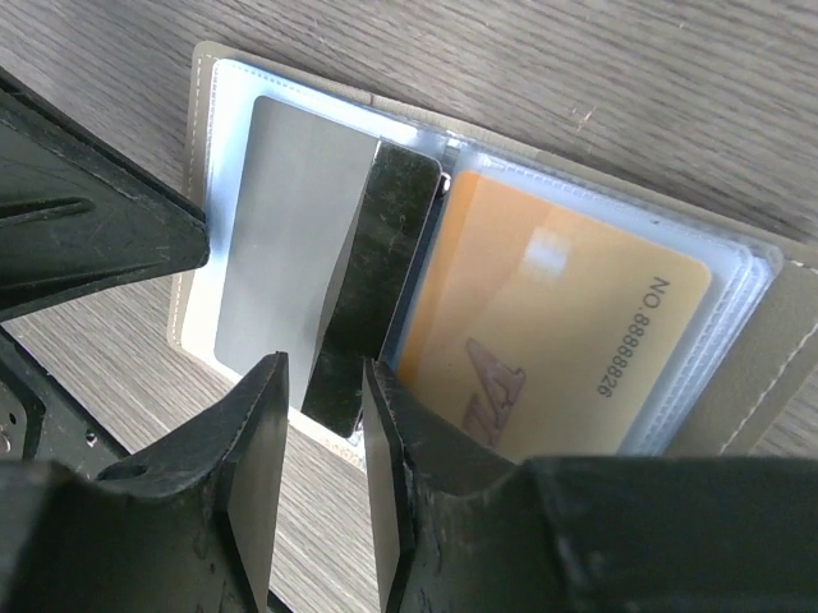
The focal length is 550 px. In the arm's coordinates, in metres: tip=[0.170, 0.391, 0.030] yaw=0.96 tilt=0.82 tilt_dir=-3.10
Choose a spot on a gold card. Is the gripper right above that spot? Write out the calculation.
Gold card: at (556, 300)
Going straight down, the gripper lands at: (332, 364)
Offset right in the image ≈ 0.057 m
Offset up in the image ≈ 0.027 m
Image right, in the arm's axes = (cos(yaw), sin(yaw)) = (cos(0.96), sin(0.96)) = (0.574, 0.819)
Image up, in the arm's axes = (-sin(yaw), cos(yaw)) = (-0.819, 0.574)
Move = offset right * image right + offset up * image up = 0.057 * (0.574, 0.819) + 0.027 * (-0.819, 0.574) = (0.011, 0.062) m
New position = tip + move = (0.170, 0.391) + (0.011, 0.062) = (0.181, 0.453) m
Length of the move = sqrt(0.011^2 + 0.062^2) = 0.063 m
Lined up (within 0.02 m)? 0.063 >= 0.02, so no
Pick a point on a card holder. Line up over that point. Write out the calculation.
Card holder: at (812, 300)
Going straight down, the gripper lands at: (332, 364)
Offset right in the image ≈ 0.099 m
Offset up in the image ≈ 0.031 m
Image right, in the arm's axes = (cos(yaw), sin(yaw)) = (cos(0.96), sin(0.96)) = (0.574, 0.819)
Image up, in the arm's axes = (-sin(yaw), cos(yaw)) = (-0.819, 0.574)
Move = offset right * image right + offset up * image up = 0.099 * (0.574, 0.819) + 0.031 * (-0.819, 0.574) = (0.031, 0.099) m
New position = tip + move = (0.170, 0.391) + (0.031, 0.099) = (0.201, 0.490) m
Length of the move = sqrt(0.031^2 + 0.099^2) = 0.104 m
Already lined up (within 0.02 m)? 0.104 >= 0.02, so no
